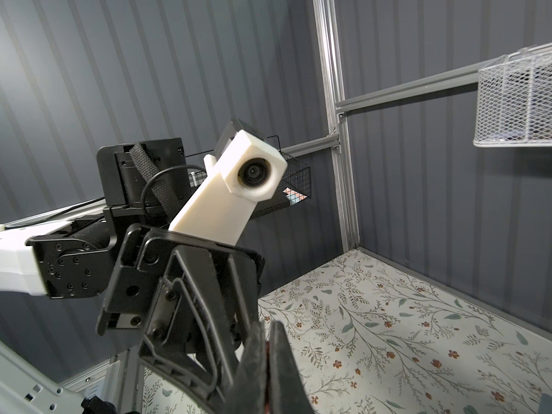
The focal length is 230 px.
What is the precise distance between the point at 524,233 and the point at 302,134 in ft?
1.79

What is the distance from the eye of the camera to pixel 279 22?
64.2cm

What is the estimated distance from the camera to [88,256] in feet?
0.65

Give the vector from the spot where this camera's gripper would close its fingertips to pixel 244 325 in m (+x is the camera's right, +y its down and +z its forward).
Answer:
(-0.014, 0.007, 0.022)

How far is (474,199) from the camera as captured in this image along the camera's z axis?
1.646 feet

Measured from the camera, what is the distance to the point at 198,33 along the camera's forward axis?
0.56 meters

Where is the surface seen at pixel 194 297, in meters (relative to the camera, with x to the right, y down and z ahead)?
(-0.044, 0.045, 0.124)

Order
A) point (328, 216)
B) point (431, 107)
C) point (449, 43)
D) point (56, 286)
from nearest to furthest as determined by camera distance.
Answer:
point (56, 286) < point (449, 43) < point (431, 107) < point (328, 216)

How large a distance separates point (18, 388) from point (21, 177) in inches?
15.60

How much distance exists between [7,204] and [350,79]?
0.88m

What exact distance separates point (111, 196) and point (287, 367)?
0.678 feet

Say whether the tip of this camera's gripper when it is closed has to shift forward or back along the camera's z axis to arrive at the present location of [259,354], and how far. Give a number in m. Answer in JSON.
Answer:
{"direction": "back", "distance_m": 0.021}

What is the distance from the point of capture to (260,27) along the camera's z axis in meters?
0.62

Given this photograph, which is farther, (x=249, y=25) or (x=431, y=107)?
(x=249, y=25)

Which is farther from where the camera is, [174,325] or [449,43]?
[449,43]

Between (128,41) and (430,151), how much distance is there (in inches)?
28.75

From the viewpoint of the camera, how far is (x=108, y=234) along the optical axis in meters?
0.21

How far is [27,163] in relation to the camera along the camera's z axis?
1.541 feet

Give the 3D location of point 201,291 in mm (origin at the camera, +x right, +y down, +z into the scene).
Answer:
(-39, 42, 123)

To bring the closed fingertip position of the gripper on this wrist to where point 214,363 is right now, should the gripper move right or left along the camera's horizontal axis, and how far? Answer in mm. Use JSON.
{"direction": "left", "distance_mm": 27}

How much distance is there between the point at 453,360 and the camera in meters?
0.44

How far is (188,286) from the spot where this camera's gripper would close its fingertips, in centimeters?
5.8

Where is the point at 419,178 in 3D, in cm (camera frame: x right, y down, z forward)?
(36.1, -6.6, 59.3)

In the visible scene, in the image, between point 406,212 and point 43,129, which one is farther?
point 406,212

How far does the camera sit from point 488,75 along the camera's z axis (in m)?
0.35

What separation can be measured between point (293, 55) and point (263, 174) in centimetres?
66.4

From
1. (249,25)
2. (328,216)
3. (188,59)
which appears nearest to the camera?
(188,59)
